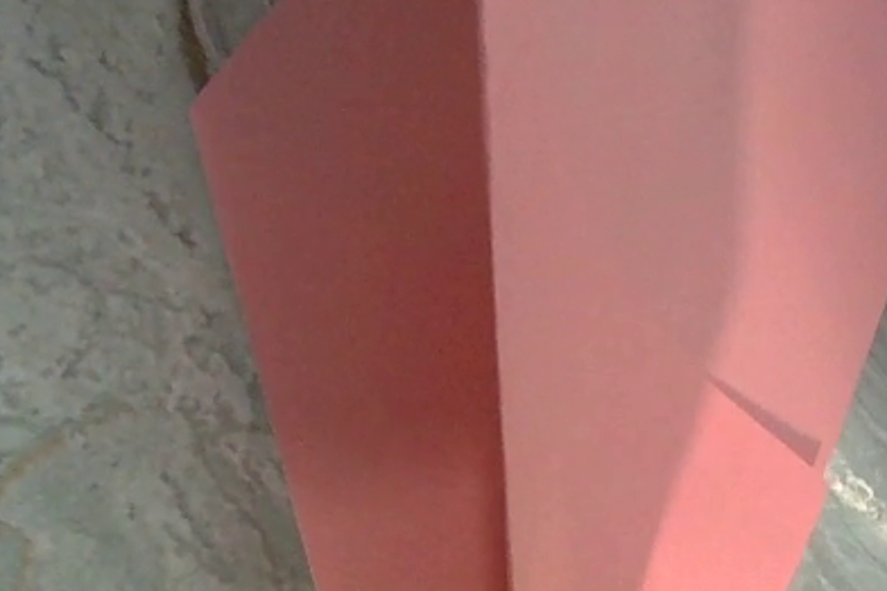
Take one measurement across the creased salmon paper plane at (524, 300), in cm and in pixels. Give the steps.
Actual span ≈ 9.3 cm
Edges: (213, 195), (845, 410)
Span in the image = √((845 − 213)² + (410 − 195)²) = 668 px
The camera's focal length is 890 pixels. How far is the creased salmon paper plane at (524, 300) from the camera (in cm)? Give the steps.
Depth = focal length × actual span / span in the image = 890 × 9.3 / 668 = 12.4 cm
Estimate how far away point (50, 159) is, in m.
0.11
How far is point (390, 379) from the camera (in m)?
0.11
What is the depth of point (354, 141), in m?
0.12
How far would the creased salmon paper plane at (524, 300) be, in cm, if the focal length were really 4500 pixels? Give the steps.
Depth = focal length × actual span / span in the image = 4500 × 9.3 / 668 = 62.6 cm
